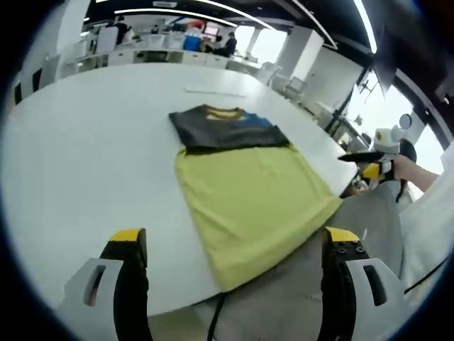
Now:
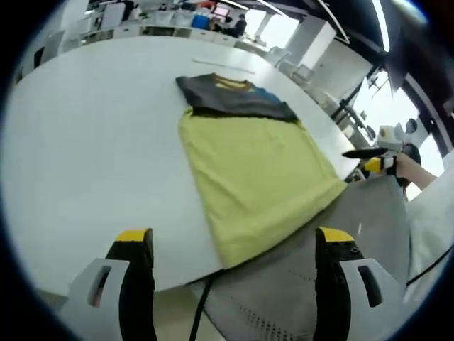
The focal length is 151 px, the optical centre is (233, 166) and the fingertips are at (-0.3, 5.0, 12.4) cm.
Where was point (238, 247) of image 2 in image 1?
[235, 273]
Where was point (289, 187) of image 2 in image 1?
[281, 214]
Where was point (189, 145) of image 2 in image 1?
[184, 185]
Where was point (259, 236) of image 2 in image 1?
[254, 263]
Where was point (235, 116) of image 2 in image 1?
[227, 149]
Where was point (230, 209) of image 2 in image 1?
[225, 242]
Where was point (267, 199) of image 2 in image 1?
[260, 228]
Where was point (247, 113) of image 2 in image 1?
[238, 145]
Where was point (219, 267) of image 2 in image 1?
[217, 291]
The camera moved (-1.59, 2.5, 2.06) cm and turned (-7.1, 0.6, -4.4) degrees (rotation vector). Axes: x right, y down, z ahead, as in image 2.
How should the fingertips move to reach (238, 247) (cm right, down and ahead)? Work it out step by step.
In image 1: (235, 273)
Lens distortion: too large to triangulate
Depth by eye ~ 15.1 cm
Right of the camera ~ 0.6 cm
Down from the camera ~ 9.0 cm
Offset = (right, down, depth) - fingertips = (0.6, 9.0, 15.1) - (-0.3, 5.0, 12.4) = (0.9, 4.0, 2.7) cm
Would closing now pinch that exact spot? no
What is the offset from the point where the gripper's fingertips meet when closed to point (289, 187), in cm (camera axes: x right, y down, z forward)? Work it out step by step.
In image 1: (281, 214)
Lens distortion: small
With the camera's turn undone = (281, 214) rotated by (7.1, -0.6, 4.4) degrees = (275, 197)
Shift in x = 275 - 289 = -14 px
Pixels from centre = 275 - 233 = 42 px
Depth = (focal length * move right - pixels from centre * move ahead) / shift = (151 * (-1.59) - 42 * 2.06) / (-14) = (-240.09 - 86.52) / (-14) = -326.61 / (-14) = 23.3 cm
Right of the camera ~ 9.2 cm
Down from the camera ~ 3.3 cm
Offset = (right, down, depth) - fingertips = (9.2, 3.3, 23.3) - (-0.3, 5.0, 12.4) = (9.5, -1.7, 10.9) cm
Would closing now pinch that exact spot? no
